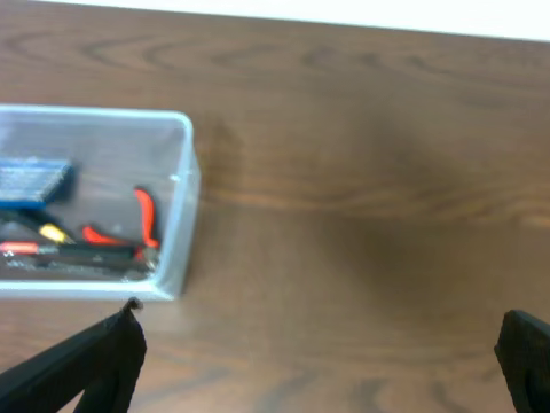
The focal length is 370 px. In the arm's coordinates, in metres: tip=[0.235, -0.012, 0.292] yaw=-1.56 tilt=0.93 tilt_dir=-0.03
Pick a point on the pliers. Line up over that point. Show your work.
Pliers: pixel (149, 247)
Where the gripper would land: (302, 392)
Gap right in the image ≈ -0.173 m
Gap up in the image ≈ 0.141 m
Image right, in the arm's axes = (cos(yaw), sin(yaw)) = (cos(-1.56), sin(-1.56)) = (0.011, -1.000)
Image up, in the arm's axes = (-sin(yaw), cos(yaw)) = (1.000, 0.011)
Move = gap right × image right + gap up × image up = -0.173 × (0.011, -1.000) + 0.141 × (1.000, 0.011) = (0.139, 0.175) m
New position = tip + move = (0.235, -0.012) + (0.139, 0.175) = (0.374, 0.163) m
Length of the move = √(0.139² + 0.175²) = 0.223 m
Lined up already (within 0.02 m)? 0.223 ≥ 0.02, so no
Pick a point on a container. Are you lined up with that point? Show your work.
Container: pixel (126, 145)
Where the gripper would land: (302, 392)
Gap right in the image ≈ -0.206 m
Gap up in the image ≈ 0.245 m
Image right, in the arm's axes = (cos(yaw), sin(yaw)) = (cos(-1.56), sin(-1.56)) = (0.011, -1.000)
Image up, in the arm's axes = (-sin(yaw), cos(yaw)) = (1.000, 0.011)
Move = gap right × image right + gap up × image up = -0.206 × (0.011, -1.000) + 0.245 × (1.000, 0.011) = (0.243, 0.209) m
New position = tip + move = (0.235, -0.012) + (0.243, 0.209) = (0.478, 0.197) m
Length of the move = √(0.243² + 0.209²) = 0.321 m
Lined up (within 0.02 m)? 0.321 ≥ 0.02, so no
